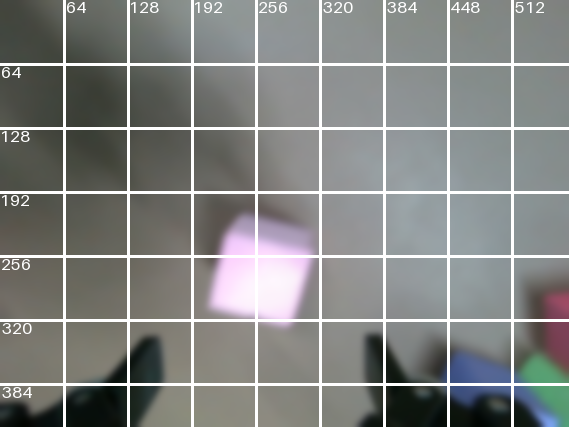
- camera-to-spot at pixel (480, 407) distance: 3.7 inches
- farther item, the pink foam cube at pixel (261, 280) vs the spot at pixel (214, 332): The spot at pixel (214, 332)
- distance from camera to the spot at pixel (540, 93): 10.4 inches
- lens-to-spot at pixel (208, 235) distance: 11.8 inches
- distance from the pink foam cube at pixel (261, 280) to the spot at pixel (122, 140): 6.5 inches
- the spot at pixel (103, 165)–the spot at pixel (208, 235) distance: 4.1 inches
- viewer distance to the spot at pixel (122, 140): 11.1 inches
